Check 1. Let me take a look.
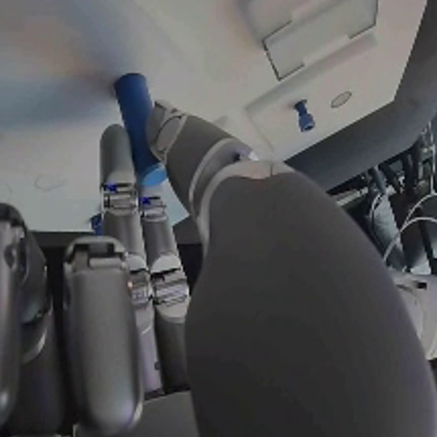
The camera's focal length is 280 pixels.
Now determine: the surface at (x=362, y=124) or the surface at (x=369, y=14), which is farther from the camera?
the surface at (x=362, y=124)
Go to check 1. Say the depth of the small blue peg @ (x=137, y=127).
11.8 cm
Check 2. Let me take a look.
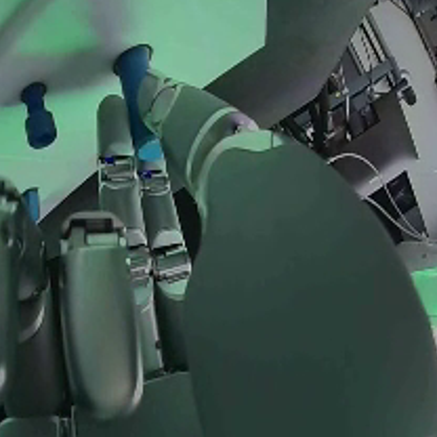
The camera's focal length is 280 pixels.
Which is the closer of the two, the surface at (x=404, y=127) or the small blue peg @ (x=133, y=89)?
the small blue peg @ (x=133, y=89)
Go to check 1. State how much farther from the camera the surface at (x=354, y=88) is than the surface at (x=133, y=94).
10.8 cm
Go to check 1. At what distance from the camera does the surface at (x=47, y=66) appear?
10.7 cm
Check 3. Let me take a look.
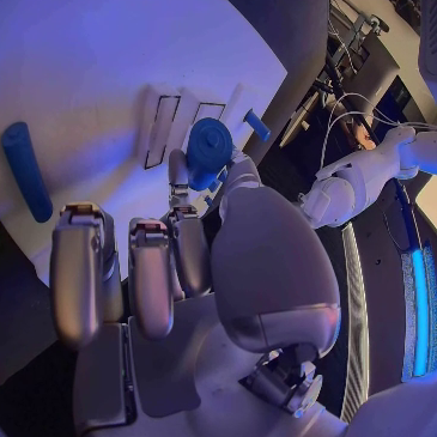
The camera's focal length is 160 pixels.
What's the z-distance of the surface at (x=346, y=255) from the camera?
240.0 cm
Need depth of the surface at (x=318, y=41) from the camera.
25.0 cm
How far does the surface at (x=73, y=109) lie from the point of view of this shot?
5.6 cm
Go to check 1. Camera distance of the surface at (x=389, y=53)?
20.2 cm
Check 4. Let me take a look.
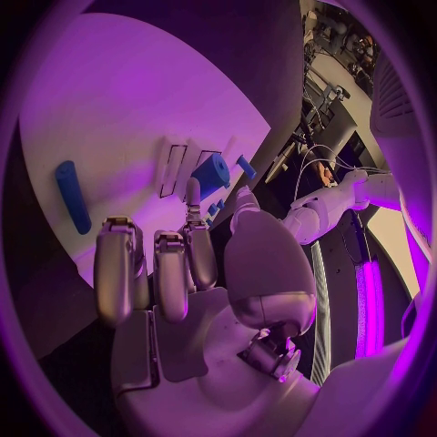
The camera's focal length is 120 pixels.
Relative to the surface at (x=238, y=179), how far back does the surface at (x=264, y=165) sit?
13.7 cm
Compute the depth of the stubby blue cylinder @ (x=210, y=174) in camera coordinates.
12.2 cm
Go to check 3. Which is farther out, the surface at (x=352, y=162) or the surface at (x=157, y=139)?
the surface at (x=352, y=162)
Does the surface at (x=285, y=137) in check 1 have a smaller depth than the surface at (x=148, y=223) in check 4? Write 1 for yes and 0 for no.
0
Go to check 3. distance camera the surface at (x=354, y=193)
27.6 cm
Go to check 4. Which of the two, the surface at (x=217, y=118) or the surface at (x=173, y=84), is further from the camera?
the surface at (x=217, y=118)
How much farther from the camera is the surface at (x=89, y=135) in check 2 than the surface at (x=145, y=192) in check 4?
5.4 cm
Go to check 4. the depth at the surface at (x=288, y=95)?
21.4 cm
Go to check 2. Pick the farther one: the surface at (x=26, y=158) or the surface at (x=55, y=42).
the surface at (x=26, y=158)
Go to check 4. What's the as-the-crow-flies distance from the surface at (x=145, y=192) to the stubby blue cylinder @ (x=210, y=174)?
7.5 cm
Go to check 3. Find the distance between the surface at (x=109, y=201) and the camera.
12.9 cm
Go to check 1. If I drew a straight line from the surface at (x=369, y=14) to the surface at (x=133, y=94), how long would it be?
13.2 cm
